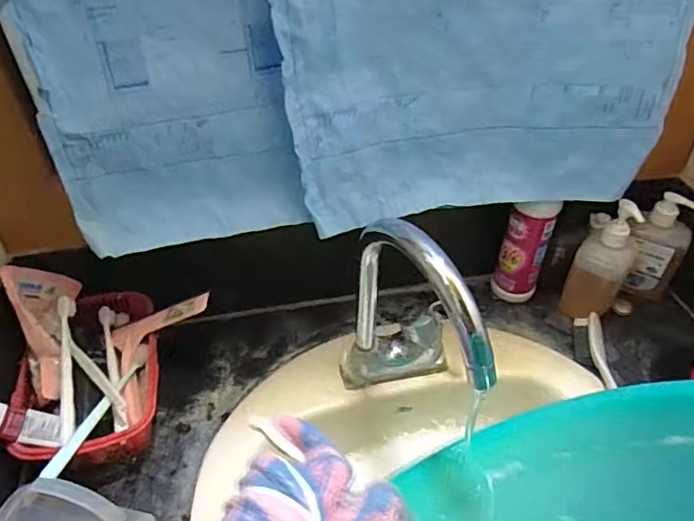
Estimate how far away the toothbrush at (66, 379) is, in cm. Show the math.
Edges: (66, 297), (65, 442)
Actual span across the line of sight ≈ 16.2 cm
Span in pixels = √((66 - 65)² + (442 - 297)²) = 145 px
Focal length ≈ 540 px
Distance from the camera = focal length · actual span / span in pixels = 540 · 16.2 / 145 = 60.3 cm
